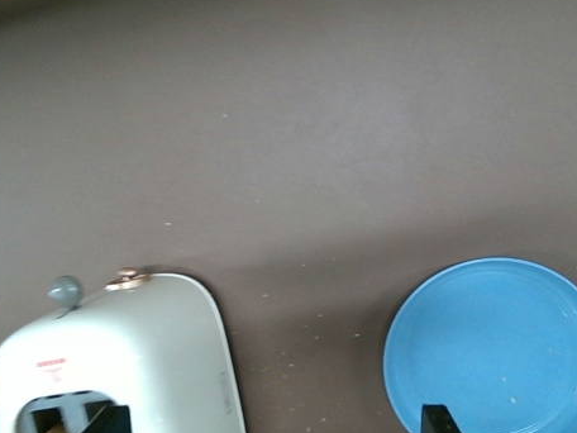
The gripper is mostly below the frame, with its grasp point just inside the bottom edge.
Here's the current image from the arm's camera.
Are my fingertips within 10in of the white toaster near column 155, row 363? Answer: yes
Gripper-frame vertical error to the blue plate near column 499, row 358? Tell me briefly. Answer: You'd move 3.2in down.
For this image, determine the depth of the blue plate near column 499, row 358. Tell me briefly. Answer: It's about 17.9in away.
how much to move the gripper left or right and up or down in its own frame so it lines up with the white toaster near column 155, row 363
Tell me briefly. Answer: Move 3.9in to the left and 1.9in down.
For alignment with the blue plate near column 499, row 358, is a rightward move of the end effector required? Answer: yes
